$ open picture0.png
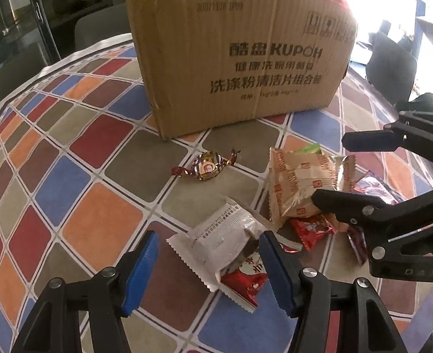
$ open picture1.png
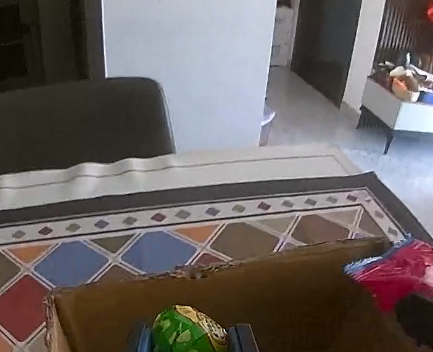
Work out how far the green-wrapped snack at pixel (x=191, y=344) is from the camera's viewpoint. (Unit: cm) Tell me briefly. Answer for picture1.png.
10.7 cm or so.
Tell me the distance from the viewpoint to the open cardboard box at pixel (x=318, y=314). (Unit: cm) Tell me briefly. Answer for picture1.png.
Around 27.8 cm.
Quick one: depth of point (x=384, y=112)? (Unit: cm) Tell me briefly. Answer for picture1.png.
Approximately 226.8 cm.
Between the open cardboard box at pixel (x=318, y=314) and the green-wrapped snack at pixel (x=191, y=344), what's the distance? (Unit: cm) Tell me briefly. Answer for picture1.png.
20.1 cm
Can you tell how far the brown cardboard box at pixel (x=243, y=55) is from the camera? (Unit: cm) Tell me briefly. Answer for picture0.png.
Looks like 13.6 cm.
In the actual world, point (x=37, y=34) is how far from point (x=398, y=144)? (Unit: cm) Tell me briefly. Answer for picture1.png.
My estimate is 231.3 cm.
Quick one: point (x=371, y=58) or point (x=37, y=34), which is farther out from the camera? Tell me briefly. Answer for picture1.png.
That's point (x=371, y=58).
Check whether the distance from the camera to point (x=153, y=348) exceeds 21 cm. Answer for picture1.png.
No
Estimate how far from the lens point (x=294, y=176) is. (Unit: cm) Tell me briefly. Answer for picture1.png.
Approximately 59.2 cm.
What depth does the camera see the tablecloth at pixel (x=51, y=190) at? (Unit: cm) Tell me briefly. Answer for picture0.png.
About 16.3 cm from the camera.
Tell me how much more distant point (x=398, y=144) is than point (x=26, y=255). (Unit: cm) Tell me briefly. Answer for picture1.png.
That's about 207.0 cm.
